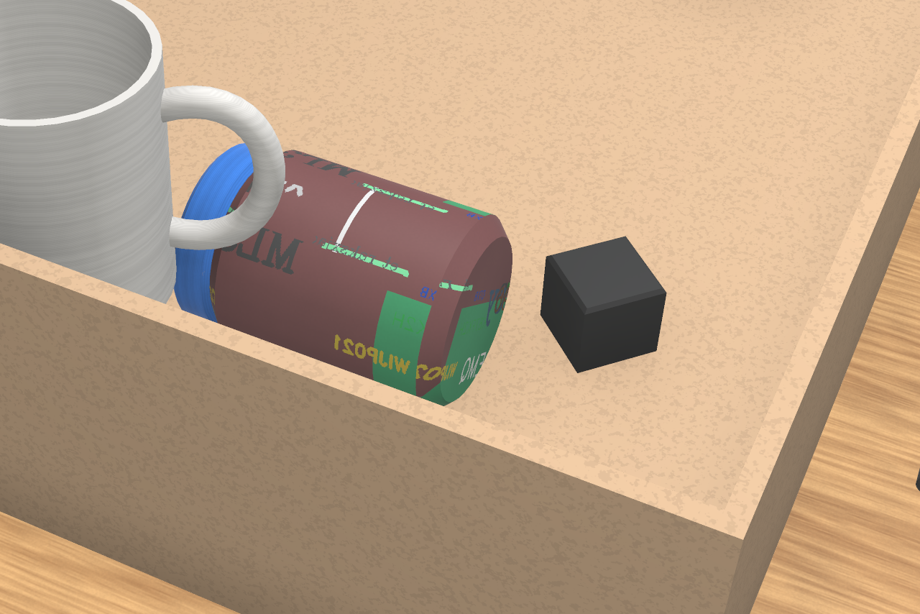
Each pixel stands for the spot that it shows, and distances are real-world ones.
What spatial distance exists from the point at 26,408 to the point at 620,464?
0.648ft

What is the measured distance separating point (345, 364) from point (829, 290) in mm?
169

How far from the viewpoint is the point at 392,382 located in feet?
1.71

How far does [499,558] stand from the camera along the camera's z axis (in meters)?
0.42

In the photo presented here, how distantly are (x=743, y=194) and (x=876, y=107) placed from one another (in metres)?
0.09

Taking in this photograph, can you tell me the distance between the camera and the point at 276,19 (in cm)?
72.5

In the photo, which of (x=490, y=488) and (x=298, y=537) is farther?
(x=298, y=537)

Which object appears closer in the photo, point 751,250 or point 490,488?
point 490,488

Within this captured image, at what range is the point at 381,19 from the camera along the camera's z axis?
28.65 inches

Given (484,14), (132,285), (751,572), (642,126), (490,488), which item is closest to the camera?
(490,488)

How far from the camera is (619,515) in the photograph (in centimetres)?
38.4

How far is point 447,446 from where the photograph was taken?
396 millimetres

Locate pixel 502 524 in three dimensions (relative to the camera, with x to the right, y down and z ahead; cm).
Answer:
(1.1, 5.6, 40.6)

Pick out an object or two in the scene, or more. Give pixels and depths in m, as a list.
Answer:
- mug [111,150]: 0.460 m
- jar [353,273]: 0.512 m

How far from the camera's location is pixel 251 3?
0.73 meters

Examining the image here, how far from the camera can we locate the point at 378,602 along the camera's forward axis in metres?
0.46

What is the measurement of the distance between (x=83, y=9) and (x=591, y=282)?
7.68 inches

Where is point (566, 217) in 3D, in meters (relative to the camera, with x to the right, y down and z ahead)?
(0.043, -0.036, 0.632)
